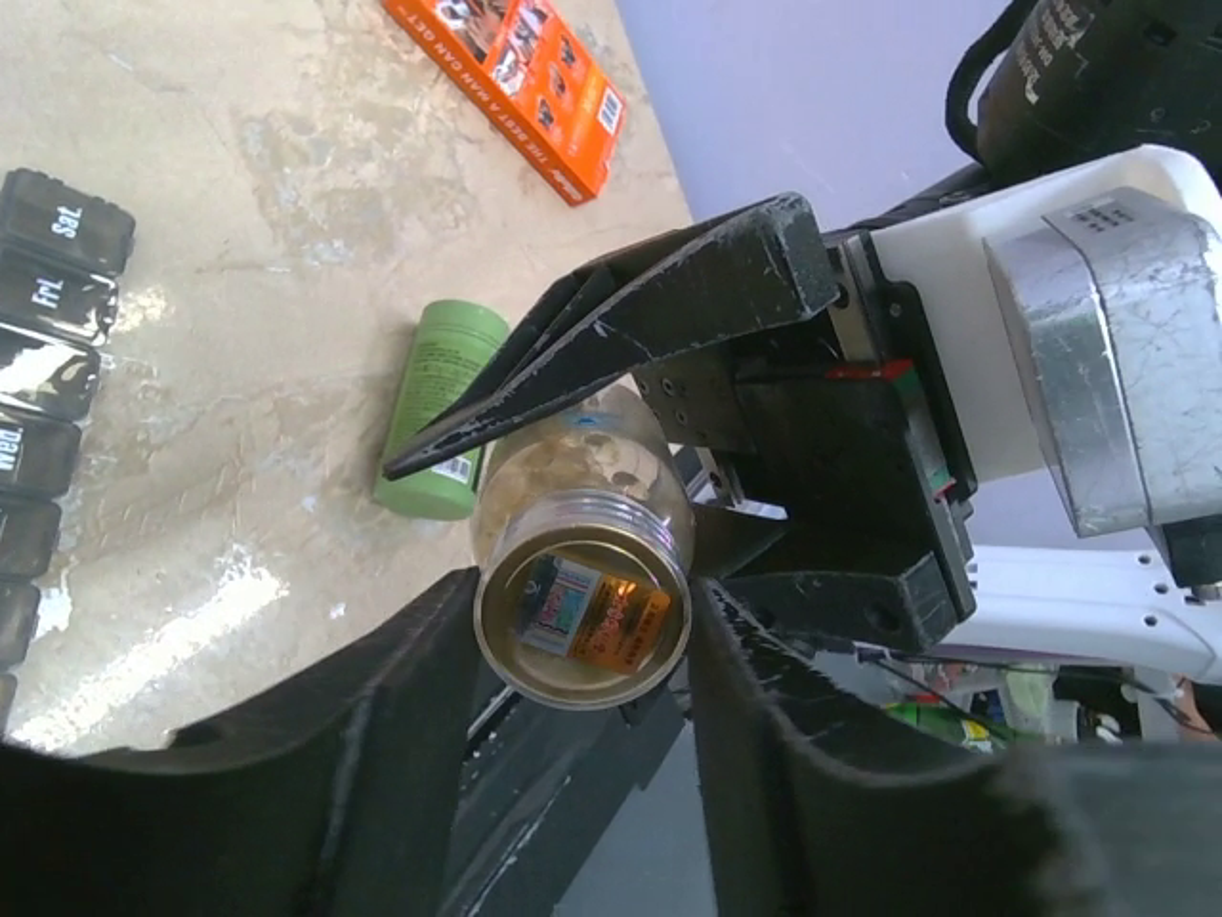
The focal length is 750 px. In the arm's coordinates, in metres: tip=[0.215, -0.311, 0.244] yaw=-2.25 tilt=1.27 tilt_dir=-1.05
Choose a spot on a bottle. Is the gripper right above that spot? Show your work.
Bottle: pixel (583, 530)
Where the gripper would land: (582, 587)
Error right in the picture: about -0.017 m
Error up in the picture: about 0.008 m
Picture right, in the arm's axes = (cos(yaw), sin(yaw)) = (cos(-2.25), sin(-2.25)) = (-0.628, -0.778)
Picture up, in the arm's axes = (-sin(yaw), cos(yaw)) = (0.778, -0.628)
Move = error right * picture right + error up * picture up = -0.017 * (-0.628, -0.778) + 0.008 * (0.778, -0.628) = (0.017, 0.008) m
Goal = tip + move = (0.215, -0.311) + (0.017, 0.008) = (0.232, -0.303) m
Length of the move = sqrt(0.017^2 + 0.008^2) = 0.019 m
Lined up (within 0.02 m)? 0.019 < 0.02, so yes
